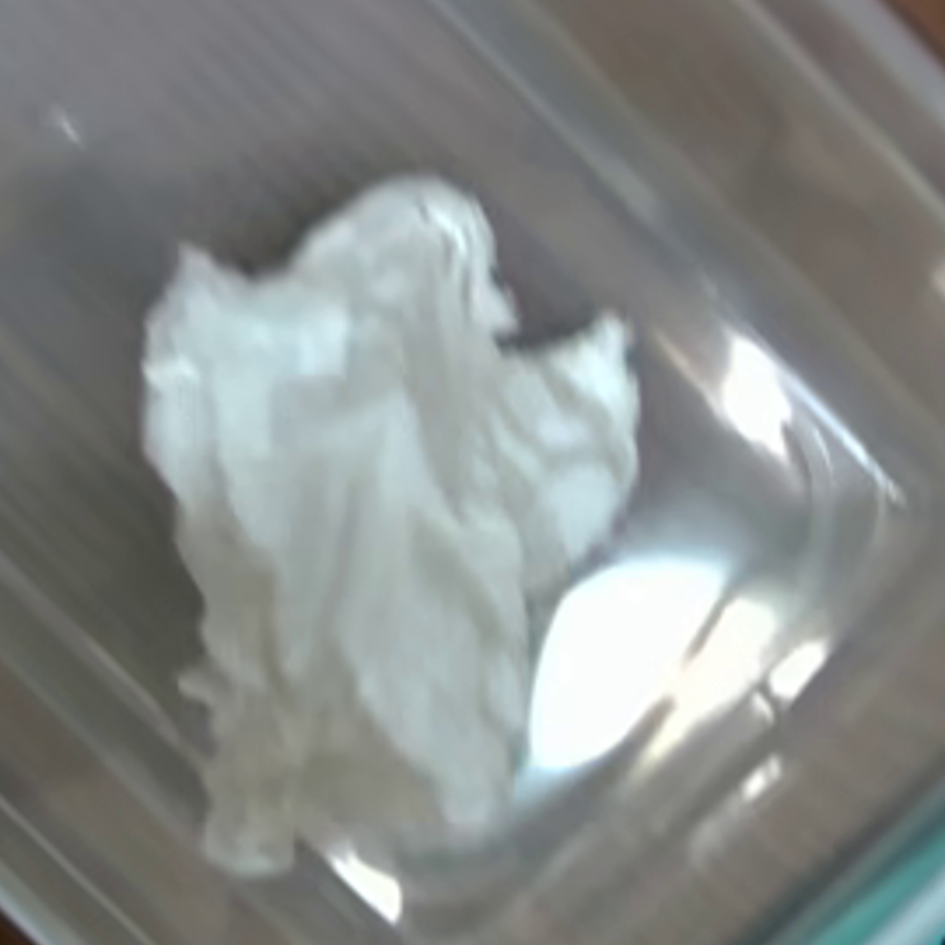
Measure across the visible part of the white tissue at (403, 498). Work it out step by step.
Physical size ≈ 12.3 cm
Edge pixels: (360, 200), (451, 831)
Size in pixels = √((451 - 360)² + (831 - 200)²) = 638 px
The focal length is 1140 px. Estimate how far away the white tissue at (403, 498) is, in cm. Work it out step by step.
Distance = focal length × physical size / size in pixels = 1140 × 12.3 / 638 = 22.0 cm
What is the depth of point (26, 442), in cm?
26.9
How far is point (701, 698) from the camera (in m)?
0.27
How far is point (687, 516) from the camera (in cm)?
27.0
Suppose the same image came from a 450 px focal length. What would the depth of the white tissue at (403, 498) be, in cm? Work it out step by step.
Distance = focal length × physical size / size in pixels = 450 × 12.3 / 638 = 8.7 cm
